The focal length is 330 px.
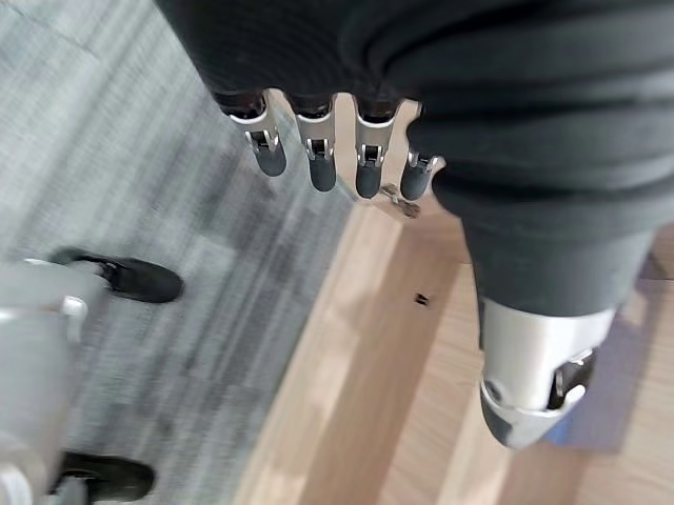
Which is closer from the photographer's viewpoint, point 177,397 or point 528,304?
point 528,304

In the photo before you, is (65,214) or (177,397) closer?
(65,214)

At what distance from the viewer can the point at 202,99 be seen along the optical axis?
570 millimetres

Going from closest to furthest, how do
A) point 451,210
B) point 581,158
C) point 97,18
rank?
point 581,158
point 451,210
point 97,18

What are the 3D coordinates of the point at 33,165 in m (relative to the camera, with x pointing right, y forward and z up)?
(-0.444, 0.468, 0.152)

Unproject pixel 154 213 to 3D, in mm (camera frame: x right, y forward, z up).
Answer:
(-315, 549, 98)

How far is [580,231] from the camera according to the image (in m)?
0.057

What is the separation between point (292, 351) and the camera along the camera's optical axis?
0.703 m

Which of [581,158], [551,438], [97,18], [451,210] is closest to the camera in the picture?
[581,158]

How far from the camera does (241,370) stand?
65.1cm

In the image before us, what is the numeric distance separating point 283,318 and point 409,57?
2.164 ft

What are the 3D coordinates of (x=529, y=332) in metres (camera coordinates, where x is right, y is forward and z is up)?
(0.042, 0.075, -0.014)

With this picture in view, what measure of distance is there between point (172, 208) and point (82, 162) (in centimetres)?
13.3

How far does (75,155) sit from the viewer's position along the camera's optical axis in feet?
1.612

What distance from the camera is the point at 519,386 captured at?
0.273 ft

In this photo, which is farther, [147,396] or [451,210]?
[147,396]

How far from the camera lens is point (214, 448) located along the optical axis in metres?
0.637

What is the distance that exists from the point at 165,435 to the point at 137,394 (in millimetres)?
94

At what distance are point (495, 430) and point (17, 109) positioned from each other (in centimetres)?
67.3

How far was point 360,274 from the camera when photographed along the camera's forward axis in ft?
2.304

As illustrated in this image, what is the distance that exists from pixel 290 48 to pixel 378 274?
2.171ft

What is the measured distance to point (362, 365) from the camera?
72.1 cm

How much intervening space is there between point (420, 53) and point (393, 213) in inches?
25.96
